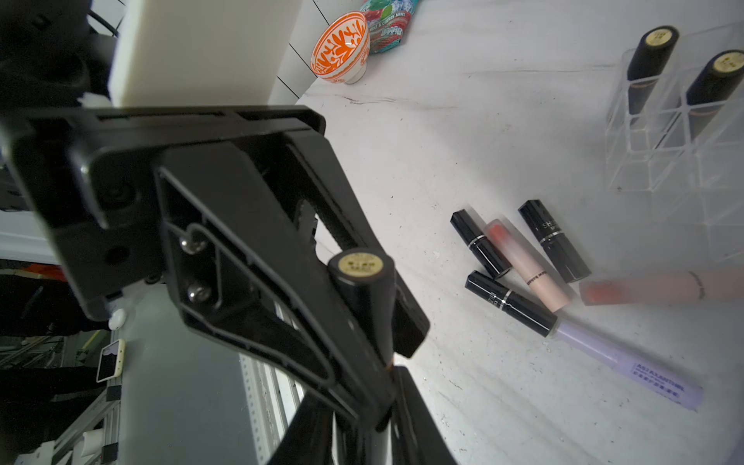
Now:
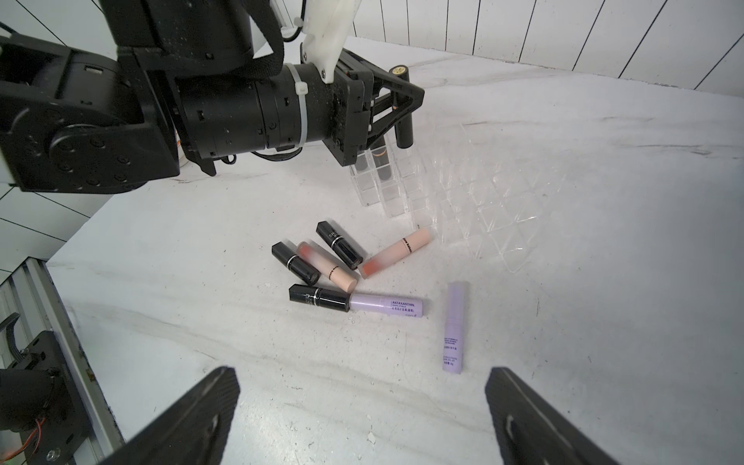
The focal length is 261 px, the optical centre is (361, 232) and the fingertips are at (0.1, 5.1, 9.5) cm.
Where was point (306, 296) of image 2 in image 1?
[491, 295]
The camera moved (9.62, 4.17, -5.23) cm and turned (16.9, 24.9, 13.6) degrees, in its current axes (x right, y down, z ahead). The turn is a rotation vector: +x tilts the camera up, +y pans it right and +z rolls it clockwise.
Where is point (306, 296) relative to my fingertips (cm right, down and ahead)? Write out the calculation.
Match in image 1: (491, 295)
Lens distortion: small
Without the rotation = (491, 295) rotated by (-16.9, -24.9, -13.6) degrees = (394, 352)
Shift in x = 394 − 306 = 88 px
Pixels from centre = 394 − 361 = 33 px
Depth = (focal length × move right − pixels from centre × move ahead) ÷ shift = (261 × 9.62 − 33 × (-5.23)) ÷ 88 = (2510.82 − (-172.59)) ÷ 88 = 2683.41 ÷ 88 = 30.5 cm
Right of the camera ≈ -6.4 cm
Down from the camera ≈ 6.9 cm
From the fingertips = (right, down, depth) − fingertips = (-6.4, 6.9, 30.5) − (0.1, 5.1, 9.5) = (-6.5, 1.8, 21.0) cm
If I closed now, would that point be between the fingertips? no
